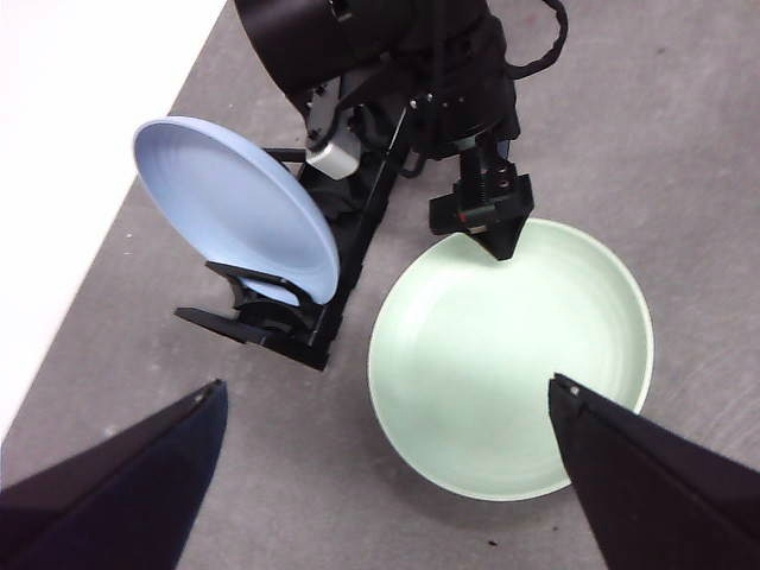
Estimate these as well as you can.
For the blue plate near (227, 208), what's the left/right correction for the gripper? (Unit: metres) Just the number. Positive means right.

-0.140

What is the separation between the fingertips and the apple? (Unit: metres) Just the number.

apple not found

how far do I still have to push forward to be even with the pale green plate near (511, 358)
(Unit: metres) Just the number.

0.226

